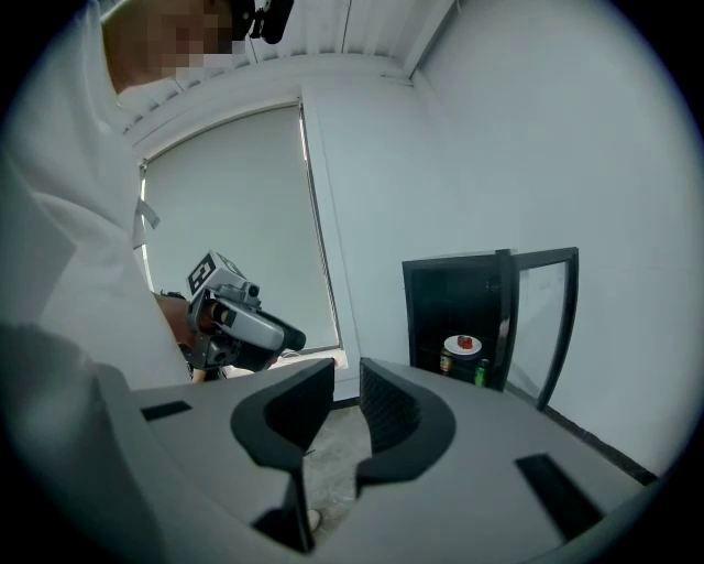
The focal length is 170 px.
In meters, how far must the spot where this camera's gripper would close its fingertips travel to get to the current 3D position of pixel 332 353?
1.214

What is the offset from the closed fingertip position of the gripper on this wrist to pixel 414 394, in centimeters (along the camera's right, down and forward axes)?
(3.5, -0.2, -4.4)

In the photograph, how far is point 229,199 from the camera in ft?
3.414

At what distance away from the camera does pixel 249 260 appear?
3.626ft

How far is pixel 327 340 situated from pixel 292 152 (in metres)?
1.492

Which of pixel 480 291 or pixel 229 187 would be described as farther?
pixel 229 187

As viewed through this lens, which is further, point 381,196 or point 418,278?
point 381,196

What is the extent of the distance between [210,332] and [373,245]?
933 millimetres

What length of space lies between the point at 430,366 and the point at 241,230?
149.1cm

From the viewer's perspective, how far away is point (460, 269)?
0.462m

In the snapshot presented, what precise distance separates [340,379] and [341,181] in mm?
1334

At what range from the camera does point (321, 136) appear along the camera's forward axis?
900mm

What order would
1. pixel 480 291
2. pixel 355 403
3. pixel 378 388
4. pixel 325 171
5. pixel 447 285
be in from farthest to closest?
1. pixel 355 403
2. pixel 325 171
3. pixel 447 285
4. pixel 480 291
5. pixel 378 388

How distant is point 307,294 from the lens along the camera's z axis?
1182mm

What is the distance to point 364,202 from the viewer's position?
38.34 inches

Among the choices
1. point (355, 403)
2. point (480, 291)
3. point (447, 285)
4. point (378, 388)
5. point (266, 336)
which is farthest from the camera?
point (355, 403)

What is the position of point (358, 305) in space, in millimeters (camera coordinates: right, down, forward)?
(41, 160, 1034)

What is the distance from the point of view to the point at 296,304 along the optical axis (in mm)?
1179

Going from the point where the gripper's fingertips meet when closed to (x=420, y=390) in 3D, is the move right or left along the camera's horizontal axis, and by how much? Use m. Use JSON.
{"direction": "right", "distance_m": 0.039}

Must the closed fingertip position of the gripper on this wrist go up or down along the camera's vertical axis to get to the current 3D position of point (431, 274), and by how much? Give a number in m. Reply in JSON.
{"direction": "up", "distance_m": 0.076}

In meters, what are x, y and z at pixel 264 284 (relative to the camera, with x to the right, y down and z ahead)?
(-0.635, 0.034, 1.135)

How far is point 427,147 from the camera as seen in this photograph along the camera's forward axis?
0.974 m

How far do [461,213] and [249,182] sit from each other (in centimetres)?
160.3

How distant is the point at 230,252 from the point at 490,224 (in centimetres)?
182.8

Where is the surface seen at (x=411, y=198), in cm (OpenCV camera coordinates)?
(39.9, -53.6, 100.0)

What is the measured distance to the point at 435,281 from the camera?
0.678 m
